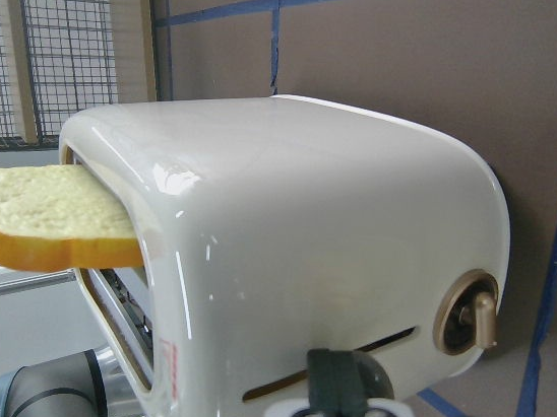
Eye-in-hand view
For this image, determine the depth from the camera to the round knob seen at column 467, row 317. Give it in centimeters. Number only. 19.8
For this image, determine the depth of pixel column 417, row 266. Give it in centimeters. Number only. 18.2
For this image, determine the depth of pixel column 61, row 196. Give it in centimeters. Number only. 20.9
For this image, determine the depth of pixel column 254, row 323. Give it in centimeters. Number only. 15.0
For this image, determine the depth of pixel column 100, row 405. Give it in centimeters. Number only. 71.4
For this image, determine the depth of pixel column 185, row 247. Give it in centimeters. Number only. 14.6
